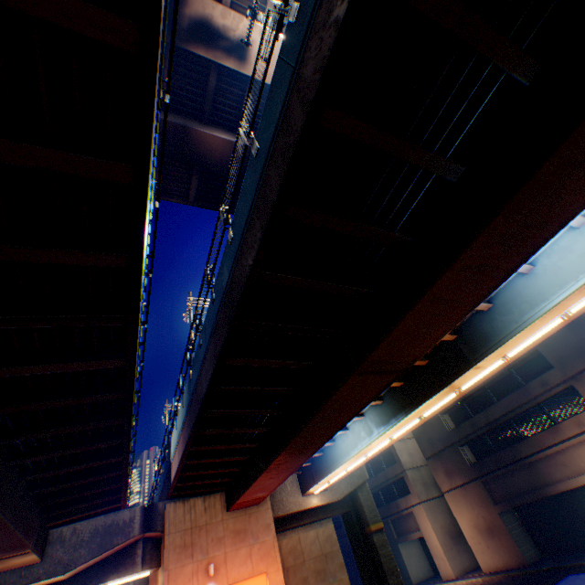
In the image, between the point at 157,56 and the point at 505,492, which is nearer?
the point at 157,56

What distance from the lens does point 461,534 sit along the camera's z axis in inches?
1147

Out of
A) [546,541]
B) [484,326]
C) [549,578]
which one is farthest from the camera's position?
[546,541]

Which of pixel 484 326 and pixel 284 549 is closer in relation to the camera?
pixel 484 326

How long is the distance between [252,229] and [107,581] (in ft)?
69.6

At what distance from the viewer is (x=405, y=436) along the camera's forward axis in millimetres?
35094

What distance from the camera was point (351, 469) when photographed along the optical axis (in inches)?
746

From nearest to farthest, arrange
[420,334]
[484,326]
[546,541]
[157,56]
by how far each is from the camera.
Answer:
[157,56], [420,334], [484,326], [546,541]

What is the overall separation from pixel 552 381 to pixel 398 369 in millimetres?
20288

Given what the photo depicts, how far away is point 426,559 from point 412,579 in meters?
2.94

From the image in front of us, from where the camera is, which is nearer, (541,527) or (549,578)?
(549,578)

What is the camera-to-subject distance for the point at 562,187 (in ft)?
17.0

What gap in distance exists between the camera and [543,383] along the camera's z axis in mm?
21844

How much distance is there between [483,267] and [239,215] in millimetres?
5889

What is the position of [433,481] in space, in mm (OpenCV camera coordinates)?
(15556, 20791, 32219)

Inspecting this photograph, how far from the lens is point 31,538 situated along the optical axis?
489 inches

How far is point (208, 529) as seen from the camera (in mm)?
17203

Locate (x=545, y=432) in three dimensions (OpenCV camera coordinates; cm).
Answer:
(1858, 1031, 2150)

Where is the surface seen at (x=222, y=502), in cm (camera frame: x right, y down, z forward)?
(-440, 1319, 1839)

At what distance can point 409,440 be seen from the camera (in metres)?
34.9

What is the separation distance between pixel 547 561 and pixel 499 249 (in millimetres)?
28295

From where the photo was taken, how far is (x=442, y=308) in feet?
23.4

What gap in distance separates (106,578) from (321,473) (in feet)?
41.9
